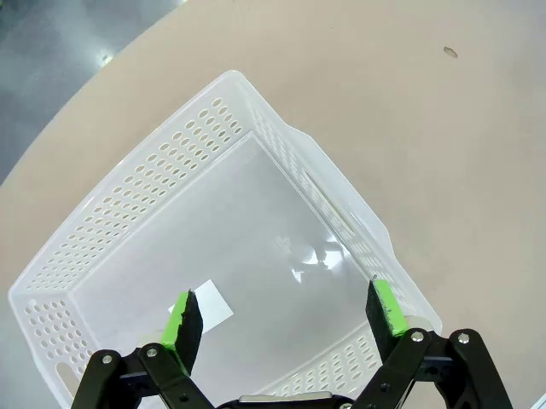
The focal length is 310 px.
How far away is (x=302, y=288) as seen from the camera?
238 millimetres

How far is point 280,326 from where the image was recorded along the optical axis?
0.24m

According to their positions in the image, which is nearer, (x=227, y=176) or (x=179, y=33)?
(x=227, y=176)

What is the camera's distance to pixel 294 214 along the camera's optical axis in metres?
0.24

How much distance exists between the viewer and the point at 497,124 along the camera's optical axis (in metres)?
0.23

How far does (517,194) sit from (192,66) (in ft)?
1.08

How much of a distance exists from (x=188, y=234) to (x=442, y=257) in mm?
213

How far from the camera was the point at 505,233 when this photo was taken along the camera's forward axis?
216 millimetres

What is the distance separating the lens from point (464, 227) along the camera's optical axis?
0.732 ft

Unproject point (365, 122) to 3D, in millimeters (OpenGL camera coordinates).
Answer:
(77, 72, -244)

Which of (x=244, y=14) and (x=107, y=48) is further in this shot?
(x=107, y=48)

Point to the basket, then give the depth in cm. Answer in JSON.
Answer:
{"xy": [171, 162], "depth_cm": 22.2}

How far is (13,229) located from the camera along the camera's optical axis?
11.63 inches

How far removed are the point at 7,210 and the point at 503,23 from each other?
0.65 m

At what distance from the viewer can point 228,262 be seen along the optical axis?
0.817ft

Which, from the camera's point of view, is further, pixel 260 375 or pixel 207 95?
pixel 260 375

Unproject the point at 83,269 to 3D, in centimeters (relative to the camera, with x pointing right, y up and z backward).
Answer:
(-18.6, -6.0, -26.1)

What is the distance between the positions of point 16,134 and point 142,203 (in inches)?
77.59
